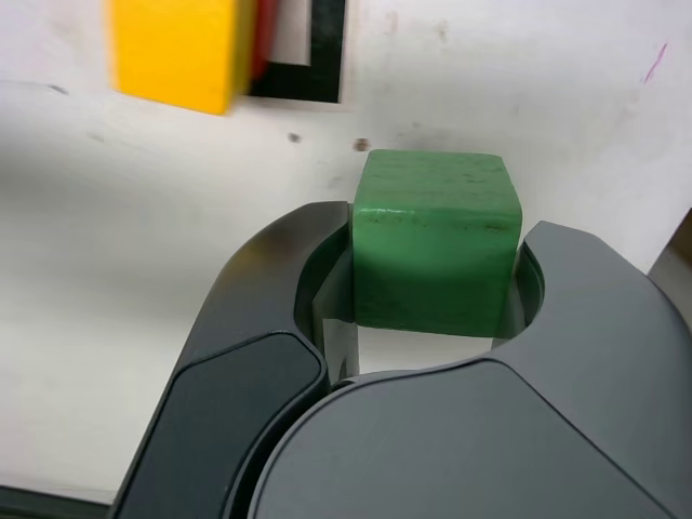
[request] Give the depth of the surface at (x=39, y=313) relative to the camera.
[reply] 0.322 meters
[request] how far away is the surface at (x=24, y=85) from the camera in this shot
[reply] 0.224 meters
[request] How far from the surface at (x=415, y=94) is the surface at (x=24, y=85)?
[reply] 0.210 meters
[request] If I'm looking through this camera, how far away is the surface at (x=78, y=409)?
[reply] 0.394 meters
